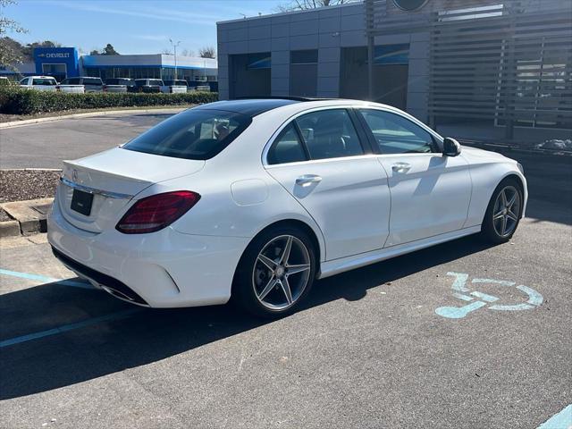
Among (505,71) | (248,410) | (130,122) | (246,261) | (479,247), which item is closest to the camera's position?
(248,410)

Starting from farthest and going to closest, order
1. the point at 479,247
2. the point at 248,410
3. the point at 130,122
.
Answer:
the point at 130,122
the point at 479,247
the point at 248,410

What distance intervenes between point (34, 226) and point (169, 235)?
3631 mm

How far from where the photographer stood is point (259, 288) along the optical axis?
425cm

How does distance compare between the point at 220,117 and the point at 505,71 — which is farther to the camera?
the point at 505,71

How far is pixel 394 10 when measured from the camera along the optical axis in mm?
19844

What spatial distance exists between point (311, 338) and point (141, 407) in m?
1.34

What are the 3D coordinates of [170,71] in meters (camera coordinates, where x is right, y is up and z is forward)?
(-16.58, 20.42, 79.69)

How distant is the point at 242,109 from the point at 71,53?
263 ft

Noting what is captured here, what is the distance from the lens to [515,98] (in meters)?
17.2

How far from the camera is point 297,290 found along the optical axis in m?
4.47

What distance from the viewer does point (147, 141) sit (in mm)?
4707

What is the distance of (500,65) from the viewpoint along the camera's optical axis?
17.2 metres

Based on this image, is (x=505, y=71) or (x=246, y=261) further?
(x=505, y=71)

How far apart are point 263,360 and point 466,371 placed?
4.35 feet

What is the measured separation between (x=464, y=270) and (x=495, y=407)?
2.42 m

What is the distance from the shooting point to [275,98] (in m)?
5.13

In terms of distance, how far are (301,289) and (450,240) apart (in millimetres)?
2149

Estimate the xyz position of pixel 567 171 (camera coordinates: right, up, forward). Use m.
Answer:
(6.06, 0.93, 11.95)

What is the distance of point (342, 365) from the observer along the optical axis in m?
3.65

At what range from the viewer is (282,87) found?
97.2ft

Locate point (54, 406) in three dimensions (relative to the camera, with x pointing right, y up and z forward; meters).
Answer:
(-1.33, -1.10, 3.20)

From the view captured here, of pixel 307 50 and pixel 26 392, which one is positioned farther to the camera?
pixel 307 50
